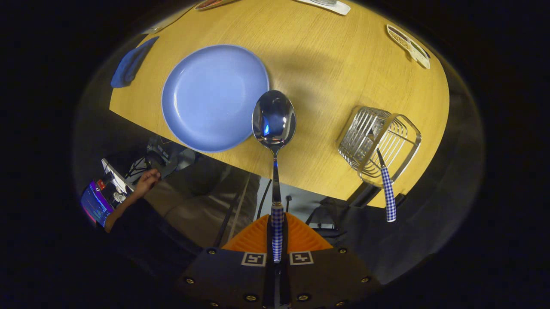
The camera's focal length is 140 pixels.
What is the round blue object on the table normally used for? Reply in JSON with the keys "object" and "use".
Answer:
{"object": "plate", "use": "serving and eating food"}
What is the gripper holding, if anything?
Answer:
The gripper is holding a metal spoon with a checked handle.
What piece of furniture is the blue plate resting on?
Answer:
A wooden table
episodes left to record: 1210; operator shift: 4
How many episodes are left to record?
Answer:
There are 1210 episodes left to record.
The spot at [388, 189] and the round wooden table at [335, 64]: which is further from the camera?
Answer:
round wooden table
